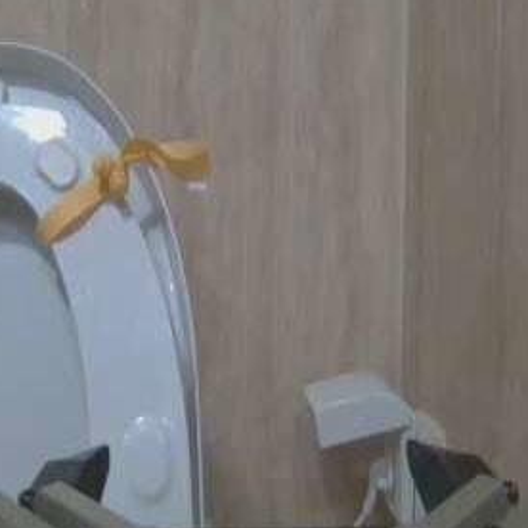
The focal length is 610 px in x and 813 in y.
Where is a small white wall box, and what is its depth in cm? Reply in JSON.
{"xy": [356, 406], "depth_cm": 72.2}
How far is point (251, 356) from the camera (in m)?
0.838
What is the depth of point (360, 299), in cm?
84.4
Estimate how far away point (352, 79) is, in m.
0.844
